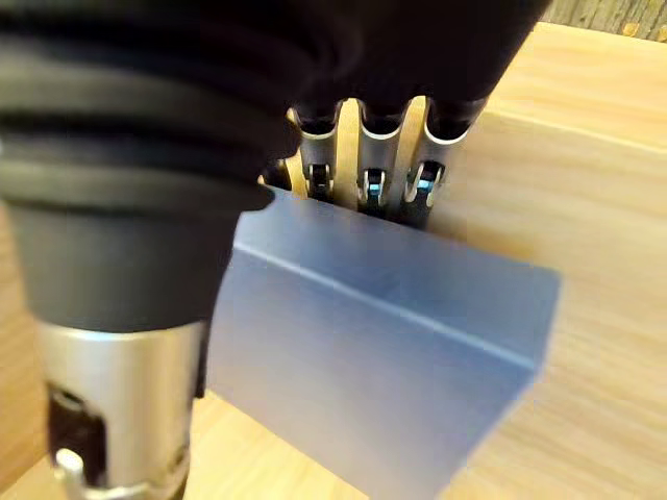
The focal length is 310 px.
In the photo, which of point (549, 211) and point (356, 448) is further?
point (356, 448)

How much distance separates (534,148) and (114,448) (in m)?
0.142

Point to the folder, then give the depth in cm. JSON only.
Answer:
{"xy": [386, 364], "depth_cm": 12.3}

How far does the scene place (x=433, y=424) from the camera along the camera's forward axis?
0.133m

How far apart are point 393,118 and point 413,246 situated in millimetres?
49

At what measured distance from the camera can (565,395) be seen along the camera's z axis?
16.2 cm

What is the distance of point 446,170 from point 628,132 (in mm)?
53

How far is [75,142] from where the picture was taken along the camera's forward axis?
1.76 inches

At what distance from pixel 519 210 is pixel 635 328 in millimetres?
68

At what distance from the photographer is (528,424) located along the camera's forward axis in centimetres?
18.9

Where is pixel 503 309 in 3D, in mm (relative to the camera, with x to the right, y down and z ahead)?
(58, 15, 102)

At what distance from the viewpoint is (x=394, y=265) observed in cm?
11.6

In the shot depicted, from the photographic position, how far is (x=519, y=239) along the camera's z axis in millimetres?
125

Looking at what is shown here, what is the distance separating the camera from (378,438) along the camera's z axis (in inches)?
6.34

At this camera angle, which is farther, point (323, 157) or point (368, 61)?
point (323, 157)

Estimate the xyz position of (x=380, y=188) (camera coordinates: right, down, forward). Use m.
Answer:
(0.024, -0.032, 0.134)

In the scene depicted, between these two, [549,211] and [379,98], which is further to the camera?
[549,211]

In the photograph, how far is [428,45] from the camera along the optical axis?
64 millimetres
